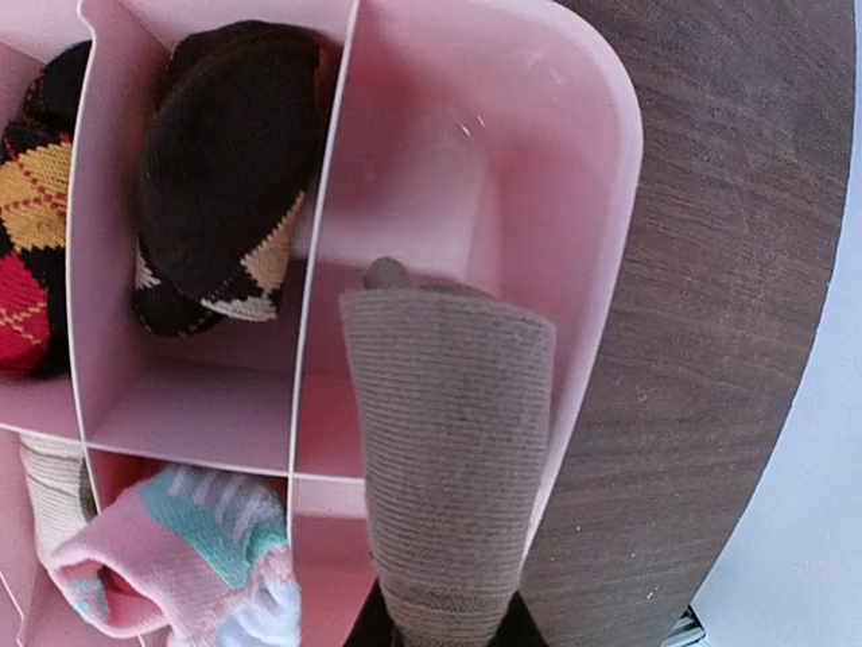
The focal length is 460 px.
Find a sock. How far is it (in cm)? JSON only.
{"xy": [450, 363], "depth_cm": 6.2}
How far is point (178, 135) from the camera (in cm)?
8.7
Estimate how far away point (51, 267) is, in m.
0.099
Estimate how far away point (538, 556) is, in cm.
23.6
